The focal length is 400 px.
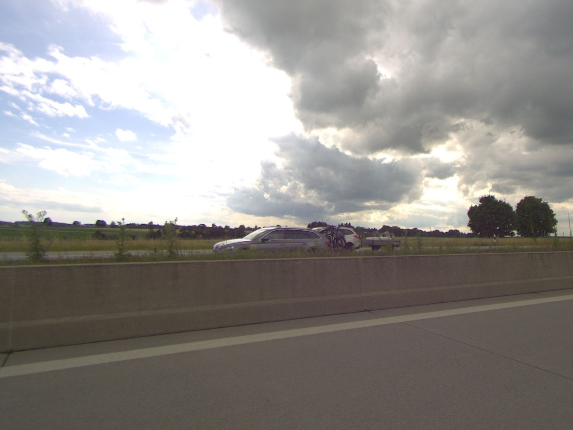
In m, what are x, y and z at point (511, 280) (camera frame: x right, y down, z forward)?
(5.20, 1.45, 8.74)

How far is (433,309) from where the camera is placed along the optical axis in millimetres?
6670

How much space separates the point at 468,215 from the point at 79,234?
5075 centimetres

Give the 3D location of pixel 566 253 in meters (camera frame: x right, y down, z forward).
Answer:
(7.43, 0.98, 9.96)

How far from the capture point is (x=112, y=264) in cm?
524

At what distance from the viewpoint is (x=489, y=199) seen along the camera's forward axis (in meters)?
55.4

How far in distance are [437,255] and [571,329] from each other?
2.75m

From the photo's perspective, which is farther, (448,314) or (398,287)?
(398,287)

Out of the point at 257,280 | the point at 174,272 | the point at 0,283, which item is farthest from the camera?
the point at 257,280

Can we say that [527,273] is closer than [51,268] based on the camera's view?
No

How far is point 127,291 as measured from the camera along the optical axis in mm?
5305

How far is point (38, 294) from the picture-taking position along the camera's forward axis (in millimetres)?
4872

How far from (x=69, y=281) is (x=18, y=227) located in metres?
2.03

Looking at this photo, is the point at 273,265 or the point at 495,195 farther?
the point at 495,195

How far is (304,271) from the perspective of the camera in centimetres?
643

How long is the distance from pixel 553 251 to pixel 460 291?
381 cm

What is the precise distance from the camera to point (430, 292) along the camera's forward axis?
298 inches

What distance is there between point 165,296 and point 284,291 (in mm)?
1789

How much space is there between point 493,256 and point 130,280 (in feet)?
24.6

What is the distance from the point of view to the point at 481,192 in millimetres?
57274

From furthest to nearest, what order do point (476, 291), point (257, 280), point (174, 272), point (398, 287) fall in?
point (476, 291) → point (398, 287) → point (257, 280) → point (174, 272)

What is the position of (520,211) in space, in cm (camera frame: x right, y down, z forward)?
(3755, -60, 6084)

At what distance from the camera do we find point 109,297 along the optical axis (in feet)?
16.9
